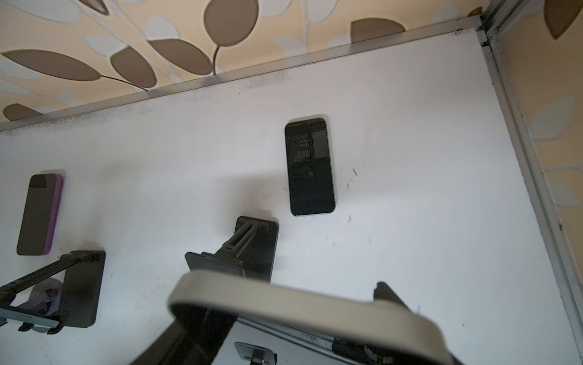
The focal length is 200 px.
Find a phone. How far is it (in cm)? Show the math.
Position in the image: (306, 133)
Edges: (304, 120), (313, 214)
Apparent span = sqrt((313 - 304)^2 + (214 - 120)^2) = 94 px
Physical span ≈ 14.5 cm
Distance from the camera = focal length * physical span / apparent span = 200 * 14.5 / 94 = 30.9 cm
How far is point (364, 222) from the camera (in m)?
0.31
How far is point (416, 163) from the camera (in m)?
0.31
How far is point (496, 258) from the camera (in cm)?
27.7
